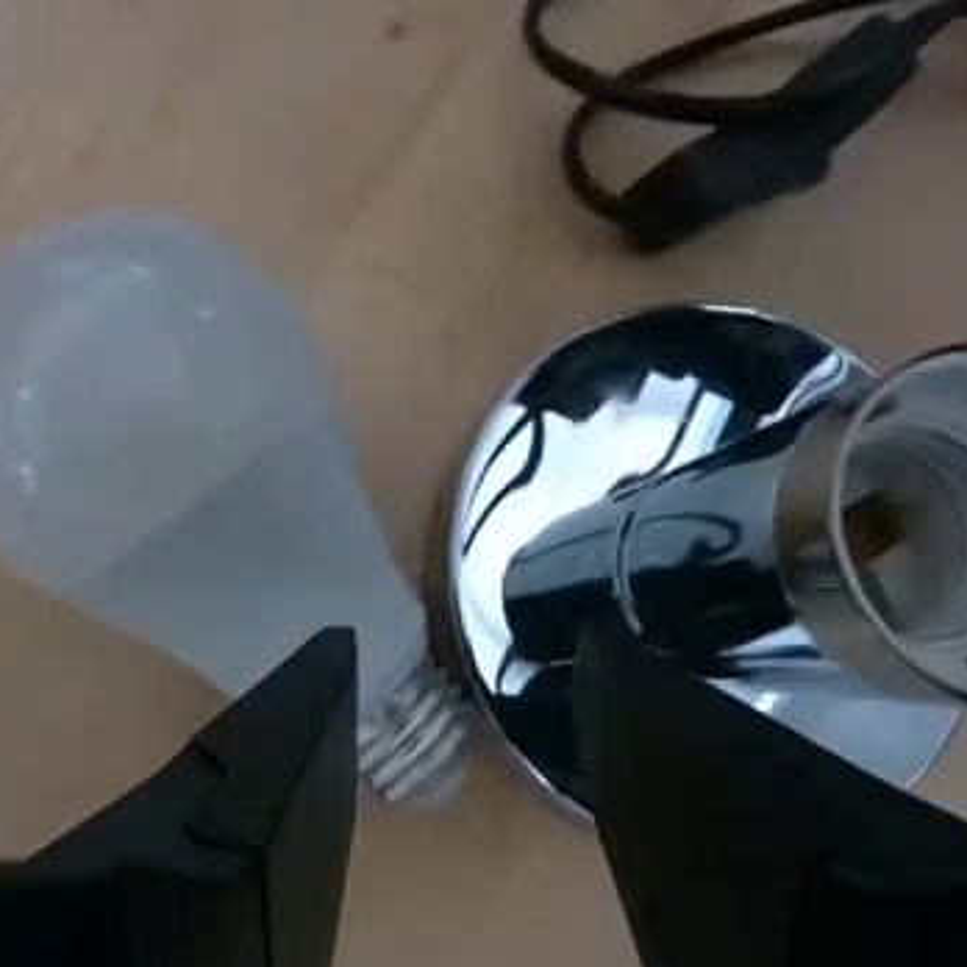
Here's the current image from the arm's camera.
Seen from the gripper's frame, the fingertips reach the bulb seen at (145, 470) by moving 1.7 inches left, 0.7 inches up and 0.8 inches forward.
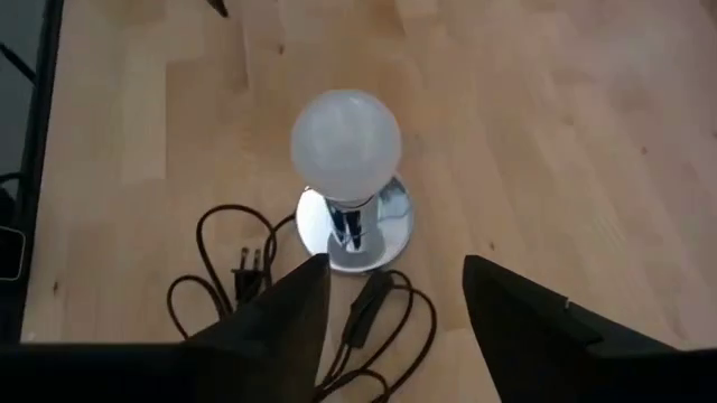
Seen from the gripper's frame, the fingertips reach the bulb seen at (344, 133) by moving 0.7 inches left, 1.0 inches up and 3.2 inches forward.
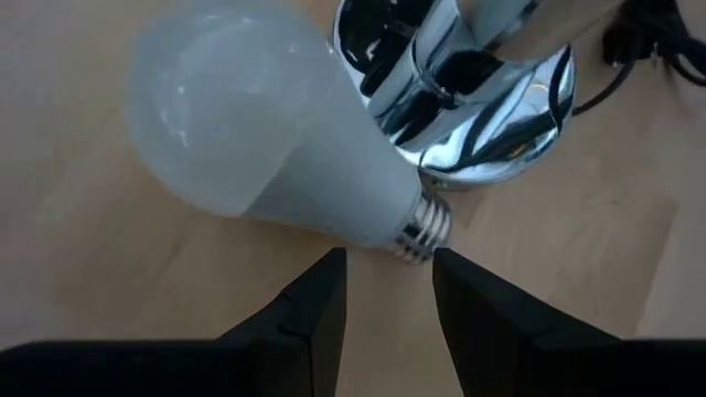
Seen from the gripper's frame, the fingertips reach the bulb seen at (258, 138) by moving 1.3 inches left, 1.6 inches up and 0.5 inches back.
